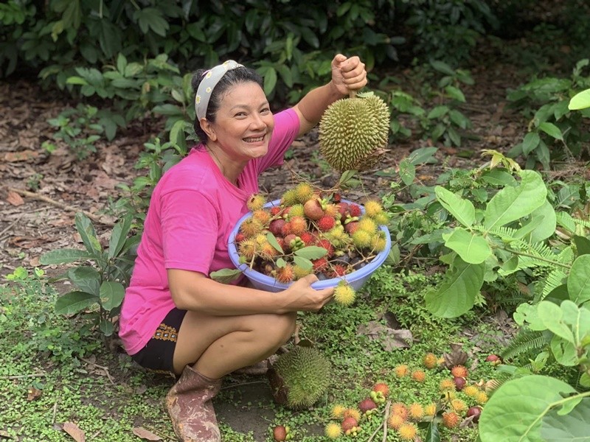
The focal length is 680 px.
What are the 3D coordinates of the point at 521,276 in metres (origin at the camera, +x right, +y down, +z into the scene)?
(1.06, 0.26, 3.20)

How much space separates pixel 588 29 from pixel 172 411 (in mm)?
5514

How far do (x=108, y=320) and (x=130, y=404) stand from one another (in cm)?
38

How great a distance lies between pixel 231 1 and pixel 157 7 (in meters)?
0.56

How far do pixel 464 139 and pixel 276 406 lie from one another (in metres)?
2.83

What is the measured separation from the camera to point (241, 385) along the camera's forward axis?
2.95 m

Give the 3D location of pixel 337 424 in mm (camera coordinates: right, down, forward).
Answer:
(164, 786, 2637)

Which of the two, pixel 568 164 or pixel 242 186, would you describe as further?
pixel 568 164

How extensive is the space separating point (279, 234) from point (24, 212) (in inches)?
89.4

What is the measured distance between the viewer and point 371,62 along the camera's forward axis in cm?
530

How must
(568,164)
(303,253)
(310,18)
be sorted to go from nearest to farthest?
(303,253)
(568,164)
(310,18)

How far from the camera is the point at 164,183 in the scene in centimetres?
261

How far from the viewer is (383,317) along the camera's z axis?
323 cm

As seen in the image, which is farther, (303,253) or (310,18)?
(310,18)

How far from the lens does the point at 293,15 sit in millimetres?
5188

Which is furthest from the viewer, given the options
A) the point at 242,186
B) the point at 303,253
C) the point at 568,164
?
the point at 568,164

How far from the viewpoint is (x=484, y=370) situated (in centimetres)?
290

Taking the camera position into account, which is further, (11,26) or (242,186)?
(11,26)

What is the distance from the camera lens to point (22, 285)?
3326 millimetres

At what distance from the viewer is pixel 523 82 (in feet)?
19.1

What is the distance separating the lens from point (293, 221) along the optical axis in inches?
98.2

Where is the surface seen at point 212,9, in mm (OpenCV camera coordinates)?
(-622, -1584, 5125)

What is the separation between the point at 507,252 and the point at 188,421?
134 centimetres
